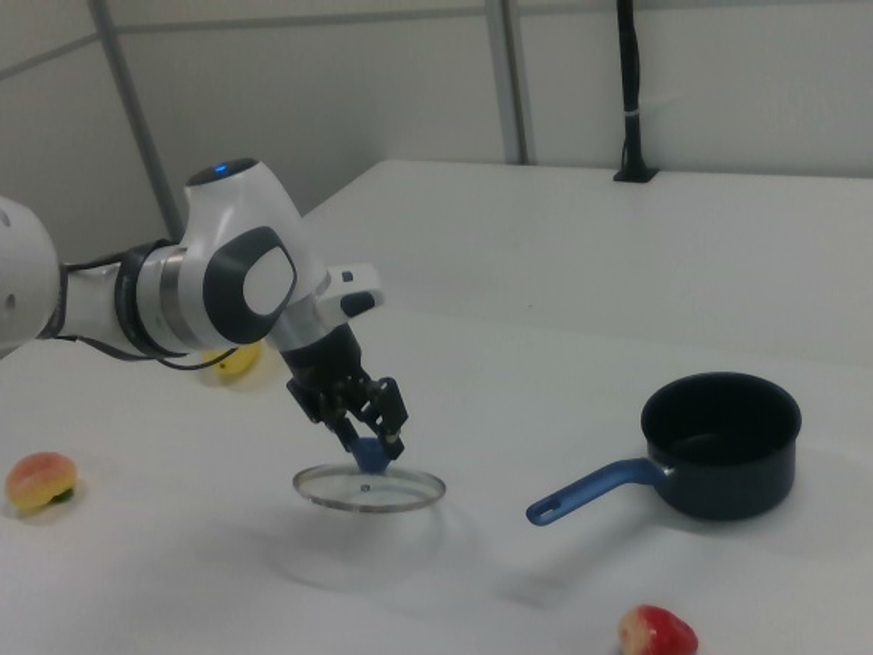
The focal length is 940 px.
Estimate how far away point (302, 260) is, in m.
0.888
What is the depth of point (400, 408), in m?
0.982
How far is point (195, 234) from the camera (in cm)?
80.7
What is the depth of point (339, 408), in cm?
100.6
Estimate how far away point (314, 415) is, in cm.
104.2
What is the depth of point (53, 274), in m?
0.625
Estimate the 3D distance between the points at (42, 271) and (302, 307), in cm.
30.3
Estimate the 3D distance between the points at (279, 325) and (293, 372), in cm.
7.0
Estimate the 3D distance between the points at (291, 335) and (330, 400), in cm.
12.0
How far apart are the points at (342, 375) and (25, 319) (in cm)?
37.5
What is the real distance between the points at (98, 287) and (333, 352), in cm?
22.7
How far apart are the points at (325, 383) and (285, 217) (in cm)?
17.7
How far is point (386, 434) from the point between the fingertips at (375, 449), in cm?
5.5
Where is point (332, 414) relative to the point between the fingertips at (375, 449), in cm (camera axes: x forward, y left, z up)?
-2.8, 4.4, 4.1
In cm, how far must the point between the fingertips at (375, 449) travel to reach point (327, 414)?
7.2
